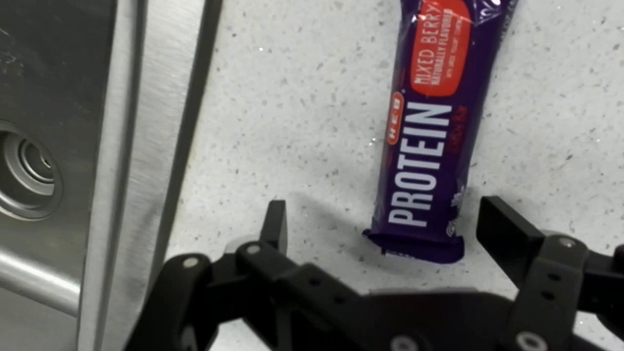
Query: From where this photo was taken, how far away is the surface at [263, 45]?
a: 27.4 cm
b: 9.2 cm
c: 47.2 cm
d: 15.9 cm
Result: d
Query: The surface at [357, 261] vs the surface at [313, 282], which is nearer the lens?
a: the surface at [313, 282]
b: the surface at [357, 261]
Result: a
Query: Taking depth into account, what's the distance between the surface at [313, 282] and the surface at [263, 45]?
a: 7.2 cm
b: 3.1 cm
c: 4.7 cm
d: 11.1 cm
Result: d
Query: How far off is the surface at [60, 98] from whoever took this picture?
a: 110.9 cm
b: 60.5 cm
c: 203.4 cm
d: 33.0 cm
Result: d
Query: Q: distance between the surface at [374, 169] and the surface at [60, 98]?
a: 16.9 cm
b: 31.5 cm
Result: b
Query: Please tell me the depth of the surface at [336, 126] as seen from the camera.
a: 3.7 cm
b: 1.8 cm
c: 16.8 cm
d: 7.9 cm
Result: c
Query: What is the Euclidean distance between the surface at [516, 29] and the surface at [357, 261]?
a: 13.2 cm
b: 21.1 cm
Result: a
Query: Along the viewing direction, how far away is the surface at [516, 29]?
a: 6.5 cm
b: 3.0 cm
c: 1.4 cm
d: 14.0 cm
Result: d
